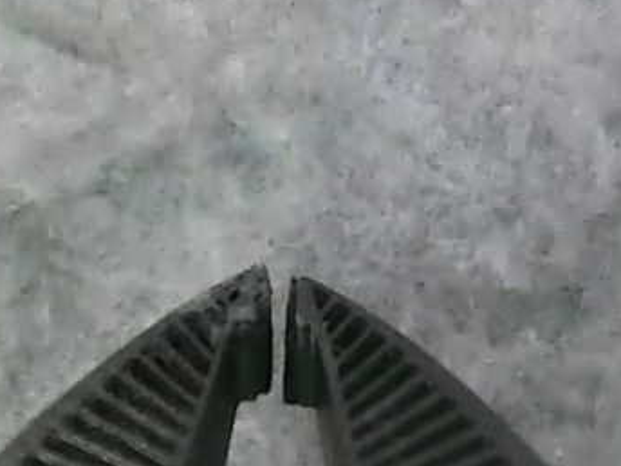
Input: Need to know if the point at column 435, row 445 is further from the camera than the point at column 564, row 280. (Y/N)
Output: N
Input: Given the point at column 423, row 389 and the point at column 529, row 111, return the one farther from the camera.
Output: the point at column 529, row 111
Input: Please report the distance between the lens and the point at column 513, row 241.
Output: approx. 139mm
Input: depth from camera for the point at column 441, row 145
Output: approx. 139mm
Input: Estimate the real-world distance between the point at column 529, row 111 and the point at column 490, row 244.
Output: approx. 24mm
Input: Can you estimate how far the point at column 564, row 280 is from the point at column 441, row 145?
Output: approx. 31mm
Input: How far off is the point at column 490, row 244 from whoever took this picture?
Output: approx. 139mm
